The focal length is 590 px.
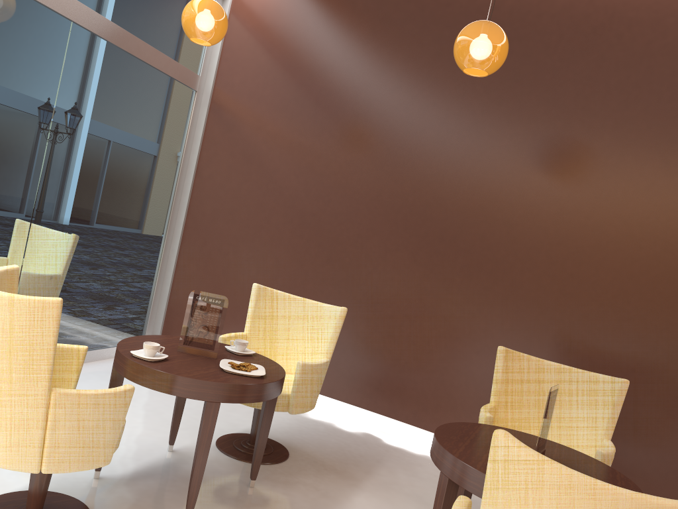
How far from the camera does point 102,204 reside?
4.63m

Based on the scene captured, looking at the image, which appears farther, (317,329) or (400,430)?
(400,430)

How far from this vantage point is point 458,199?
4693mm

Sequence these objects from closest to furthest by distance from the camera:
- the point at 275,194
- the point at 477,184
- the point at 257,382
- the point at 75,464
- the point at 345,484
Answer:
the point at 75,464 < the point at 257,382 < the point at 345,484 < the point at 477,184 < the point at 275,194

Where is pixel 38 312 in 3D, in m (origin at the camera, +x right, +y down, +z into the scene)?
(-1.06, 0.20, 2.07)

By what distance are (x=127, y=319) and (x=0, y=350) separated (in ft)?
10.5

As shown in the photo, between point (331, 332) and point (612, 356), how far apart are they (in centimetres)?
197

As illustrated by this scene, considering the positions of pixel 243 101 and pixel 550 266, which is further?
pixel 243 101

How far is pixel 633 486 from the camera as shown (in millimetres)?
2483

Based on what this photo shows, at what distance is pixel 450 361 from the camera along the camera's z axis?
4.63m

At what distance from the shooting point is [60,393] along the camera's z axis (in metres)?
2.14

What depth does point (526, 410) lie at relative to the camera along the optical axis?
355 cm

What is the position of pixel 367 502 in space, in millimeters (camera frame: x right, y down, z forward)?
(165, 1419, 3359)

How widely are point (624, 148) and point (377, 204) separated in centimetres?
190

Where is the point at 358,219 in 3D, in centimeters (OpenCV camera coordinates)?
(17, -30, 502)

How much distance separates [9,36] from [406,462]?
149 inches

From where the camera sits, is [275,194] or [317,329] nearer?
[317,329]

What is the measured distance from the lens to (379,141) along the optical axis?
499 cm

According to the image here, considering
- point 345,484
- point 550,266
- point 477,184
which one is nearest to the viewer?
point 345,484

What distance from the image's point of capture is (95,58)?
4259 millimetres

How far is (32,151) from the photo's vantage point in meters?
3.93

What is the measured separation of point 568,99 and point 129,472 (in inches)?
152

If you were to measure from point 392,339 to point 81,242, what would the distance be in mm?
2569
